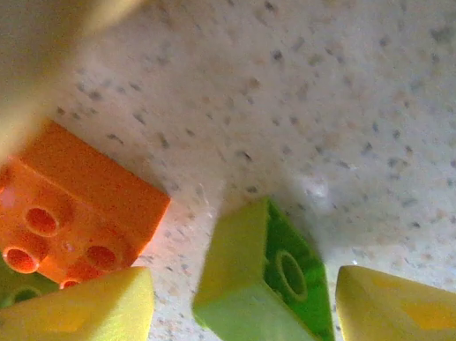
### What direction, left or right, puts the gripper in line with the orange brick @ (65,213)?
It's left for the orange brick @ (65,213).

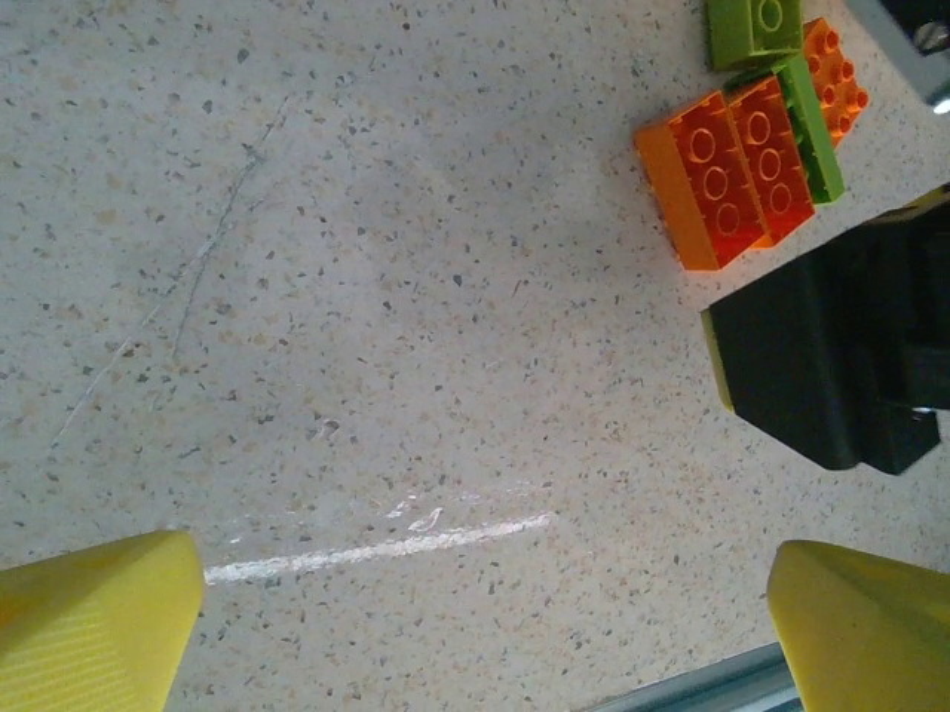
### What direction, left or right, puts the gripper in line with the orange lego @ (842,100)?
It's right for the orange lego @ (842,100).

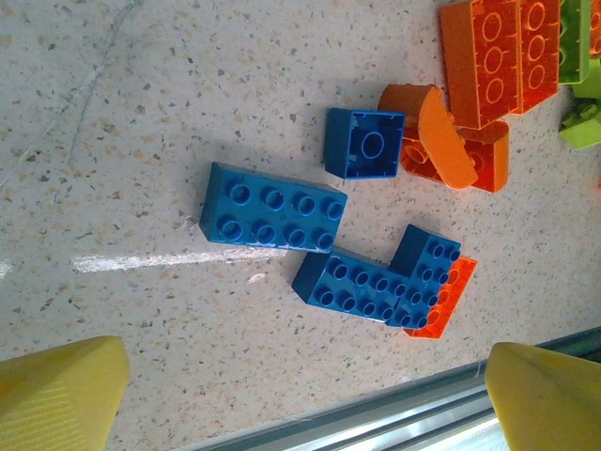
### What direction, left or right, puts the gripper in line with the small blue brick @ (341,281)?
It's right for the small blue brick @ (341,281).

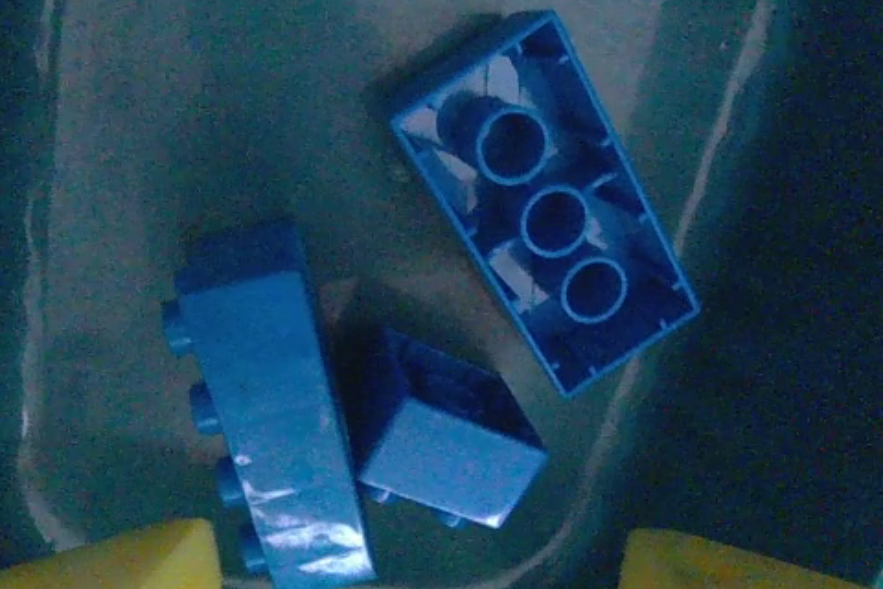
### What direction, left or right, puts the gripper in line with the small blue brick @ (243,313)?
It's left for the small blue brick @ (243,313).

